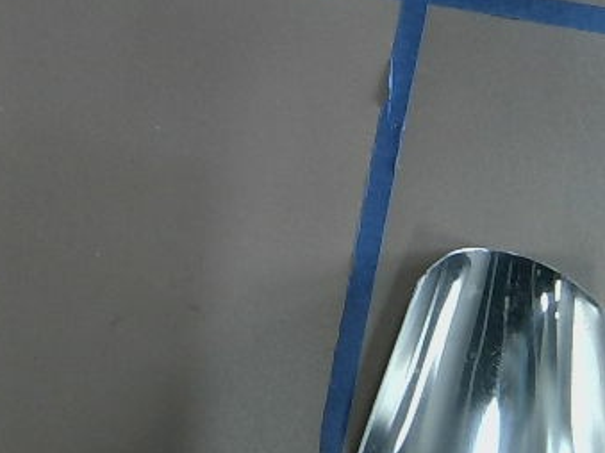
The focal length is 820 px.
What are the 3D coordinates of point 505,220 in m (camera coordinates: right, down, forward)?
(0.078, -0.003, 0.327)

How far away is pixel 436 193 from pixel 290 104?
0.217 feet

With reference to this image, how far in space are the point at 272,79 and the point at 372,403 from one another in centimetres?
13.3

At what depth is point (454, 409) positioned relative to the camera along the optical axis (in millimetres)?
322

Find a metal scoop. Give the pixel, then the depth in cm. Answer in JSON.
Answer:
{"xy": [488, 425], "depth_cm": 32.1}

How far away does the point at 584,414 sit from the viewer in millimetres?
322

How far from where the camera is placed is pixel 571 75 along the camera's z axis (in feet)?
1.05

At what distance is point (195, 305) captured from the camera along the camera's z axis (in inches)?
12.88

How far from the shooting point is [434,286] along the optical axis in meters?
0.32

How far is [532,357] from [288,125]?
0.13 meters

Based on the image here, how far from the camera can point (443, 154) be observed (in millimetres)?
323

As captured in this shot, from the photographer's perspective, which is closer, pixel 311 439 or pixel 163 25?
pixel 163 25

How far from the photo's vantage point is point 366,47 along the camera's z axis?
317mm

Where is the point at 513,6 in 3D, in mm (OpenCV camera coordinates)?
(80, -84, 317)

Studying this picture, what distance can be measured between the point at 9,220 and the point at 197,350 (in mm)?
91

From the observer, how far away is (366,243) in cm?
32.6
